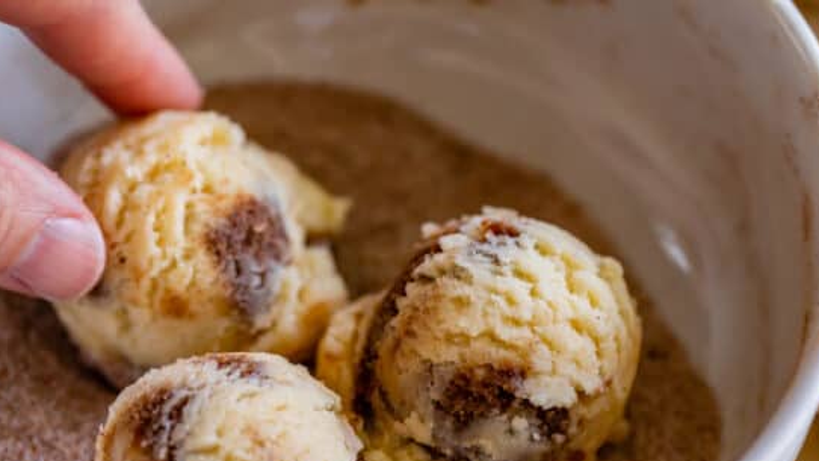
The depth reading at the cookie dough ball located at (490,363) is 22.8 cm.
